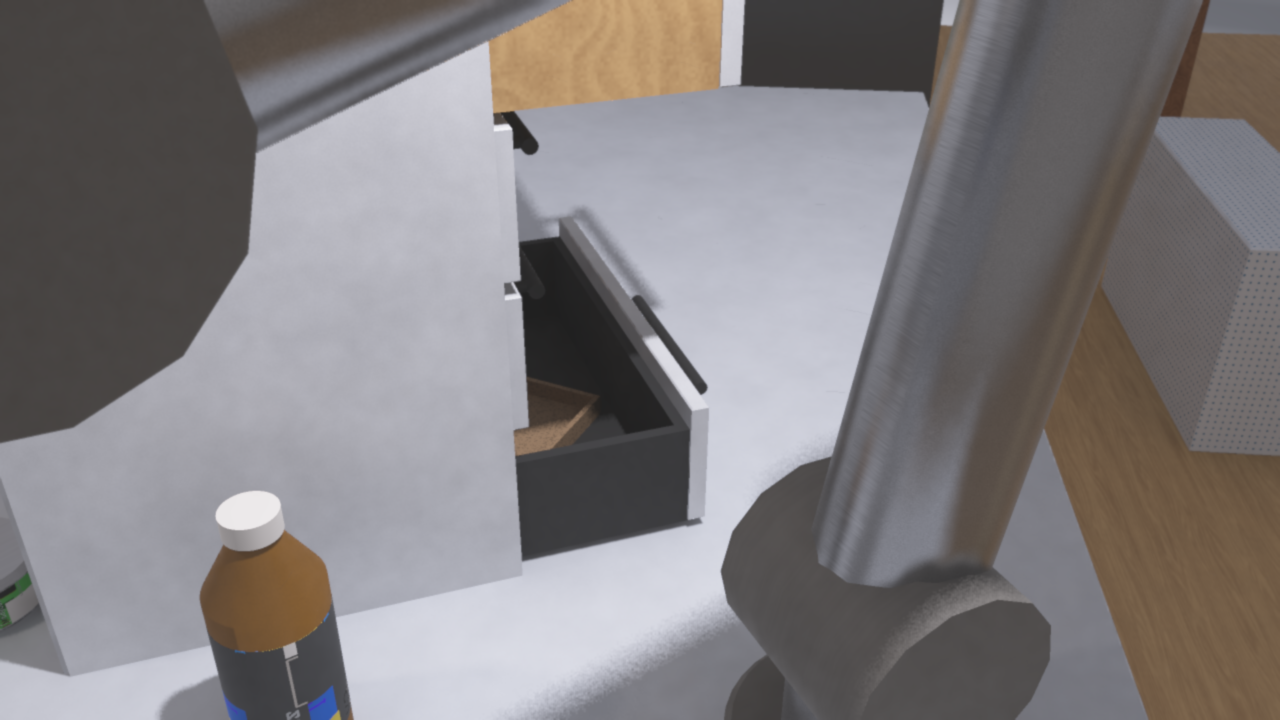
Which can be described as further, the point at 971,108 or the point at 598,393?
the point at 598,393

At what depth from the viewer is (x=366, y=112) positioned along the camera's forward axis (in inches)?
22.32

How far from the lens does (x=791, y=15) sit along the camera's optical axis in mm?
1733

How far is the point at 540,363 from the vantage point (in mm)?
958

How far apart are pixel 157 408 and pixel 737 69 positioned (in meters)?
0.36

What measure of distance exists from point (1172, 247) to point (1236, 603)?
823 mm

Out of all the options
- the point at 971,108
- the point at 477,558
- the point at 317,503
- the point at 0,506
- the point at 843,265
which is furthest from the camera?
the point at 843,265

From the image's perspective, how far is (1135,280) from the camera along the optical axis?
2616mm

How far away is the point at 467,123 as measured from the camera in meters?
0.59

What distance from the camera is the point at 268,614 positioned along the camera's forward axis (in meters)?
0.56

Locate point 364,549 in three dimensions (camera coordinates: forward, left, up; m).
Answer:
(0.696, 0.166, -0.114)

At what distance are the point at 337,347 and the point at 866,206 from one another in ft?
2.55

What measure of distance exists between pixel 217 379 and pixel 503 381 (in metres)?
0.16

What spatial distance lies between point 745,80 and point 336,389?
1.28 m

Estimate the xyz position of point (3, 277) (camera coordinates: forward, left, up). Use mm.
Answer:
(200, 111, 14)

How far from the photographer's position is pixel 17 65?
0.19 m

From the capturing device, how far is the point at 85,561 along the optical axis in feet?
2.09

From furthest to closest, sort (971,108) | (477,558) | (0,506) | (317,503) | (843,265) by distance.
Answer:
(843,265) > (0,506) > (477,558) > (317,503) > (971,108)

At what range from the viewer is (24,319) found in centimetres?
20.5

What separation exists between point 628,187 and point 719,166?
0.12 meters

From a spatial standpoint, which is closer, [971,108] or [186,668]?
[971,108]

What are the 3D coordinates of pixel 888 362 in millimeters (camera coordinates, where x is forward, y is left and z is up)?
(473, -102, -1)

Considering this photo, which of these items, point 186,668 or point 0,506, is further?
point 0,506
